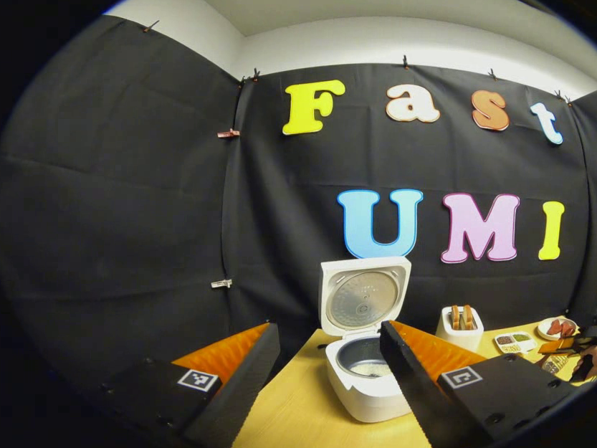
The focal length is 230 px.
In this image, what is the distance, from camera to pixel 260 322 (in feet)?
3.19

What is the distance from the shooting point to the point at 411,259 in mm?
789

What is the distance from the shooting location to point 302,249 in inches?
35.81

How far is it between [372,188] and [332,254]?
334 mm

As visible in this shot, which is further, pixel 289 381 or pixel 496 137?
pixel 496 137

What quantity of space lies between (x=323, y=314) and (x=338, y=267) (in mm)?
147

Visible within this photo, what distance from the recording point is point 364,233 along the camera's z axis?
2.780ft

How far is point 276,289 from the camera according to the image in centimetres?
95.7

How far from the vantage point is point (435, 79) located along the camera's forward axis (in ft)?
2.35

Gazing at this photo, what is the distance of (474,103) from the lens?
65.6 cm

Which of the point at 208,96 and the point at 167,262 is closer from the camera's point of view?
the point at 167,262

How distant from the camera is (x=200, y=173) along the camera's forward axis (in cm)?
83.9

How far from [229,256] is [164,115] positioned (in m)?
0.71

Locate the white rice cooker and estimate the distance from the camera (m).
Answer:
(365,388), 0.296 m

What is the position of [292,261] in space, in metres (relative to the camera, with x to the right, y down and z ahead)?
(-0.028, 0.172, 0.922)

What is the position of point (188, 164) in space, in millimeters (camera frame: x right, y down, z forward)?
(-426, -254, 785)

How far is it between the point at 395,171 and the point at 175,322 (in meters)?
1.05
